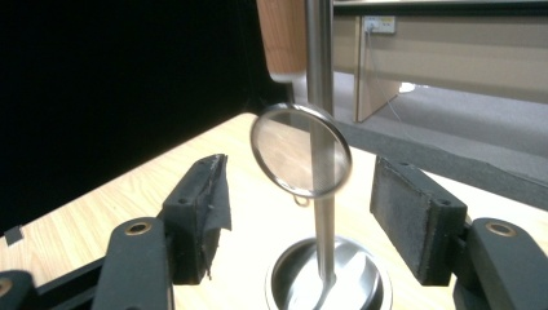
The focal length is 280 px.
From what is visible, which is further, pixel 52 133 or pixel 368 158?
pixel 52 133

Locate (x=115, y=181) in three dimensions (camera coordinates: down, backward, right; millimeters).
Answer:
(54, -560, -316)

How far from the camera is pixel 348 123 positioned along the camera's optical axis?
2.15 m

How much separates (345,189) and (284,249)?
158mm

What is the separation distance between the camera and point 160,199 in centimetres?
49.8

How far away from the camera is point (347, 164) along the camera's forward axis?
0.16 m

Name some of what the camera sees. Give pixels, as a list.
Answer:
- mesh ring [300, 150]

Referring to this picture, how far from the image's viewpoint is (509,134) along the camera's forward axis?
179.0 cm

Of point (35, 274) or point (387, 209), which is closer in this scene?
point (387, 209)

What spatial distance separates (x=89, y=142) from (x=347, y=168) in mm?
981

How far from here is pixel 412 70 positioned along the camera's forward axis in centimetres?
166.3

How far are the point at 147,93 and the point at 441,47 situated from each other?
4.910 ft

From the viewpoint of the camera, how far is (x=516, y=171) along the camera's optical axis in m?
1.52

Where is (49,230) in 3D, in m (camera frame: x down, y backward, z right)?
(0.127, -0.468, -0.376)

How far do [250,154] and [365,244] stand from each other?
0.30 metres

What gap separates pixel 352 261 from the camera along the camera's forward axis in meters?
0.35

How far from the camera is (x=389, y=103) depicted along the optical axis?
89.04 inches

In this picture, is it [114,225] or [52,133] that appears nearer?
[114,225]
